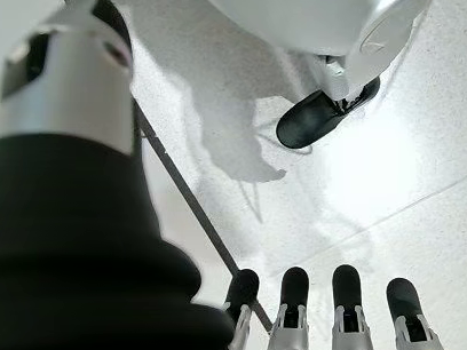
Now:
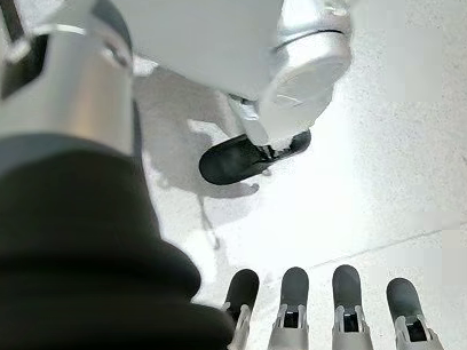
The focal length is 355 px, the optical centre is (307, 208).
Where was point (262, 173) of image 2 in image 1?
[337, 127]
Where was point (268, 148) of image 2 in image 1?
[342, 101]
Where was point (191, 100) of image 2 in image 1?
[259, 72]
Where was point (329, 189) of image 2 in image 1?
[405, 127]
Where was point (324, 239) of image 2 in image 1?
[409, 178]
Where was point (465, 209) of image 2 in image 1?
out of view
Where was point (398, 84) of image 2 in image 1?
out of view
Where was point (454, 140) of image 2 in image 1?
out of view
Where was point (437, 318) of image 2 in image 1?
out of view
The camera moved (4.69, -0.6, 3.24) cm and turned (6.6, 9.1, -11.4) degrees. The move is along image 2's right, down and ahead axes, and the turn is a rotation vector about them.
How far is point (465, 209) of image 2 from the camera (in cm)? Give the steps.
Match in image 1: out of view, so can't triangulate
Estimated depth ≈ 64.0 cm
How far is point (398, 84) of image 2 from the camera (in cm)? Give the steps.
Match in image 1: out of view, so can't triangulate
Estimated depth ≈ 61.0 cm
